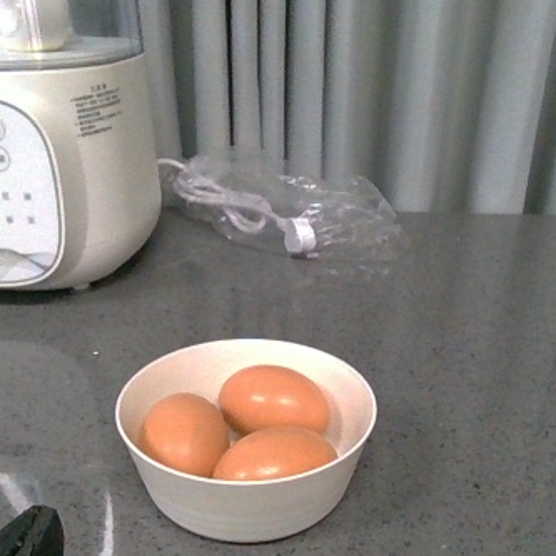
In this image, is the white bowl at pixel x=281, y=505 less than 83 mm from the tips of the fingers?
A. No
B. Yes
A. No
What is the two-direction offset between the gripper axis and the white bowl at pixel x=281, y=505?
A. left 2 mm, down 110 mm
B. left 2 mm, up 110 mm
A. left 2 mm, down 110 mm
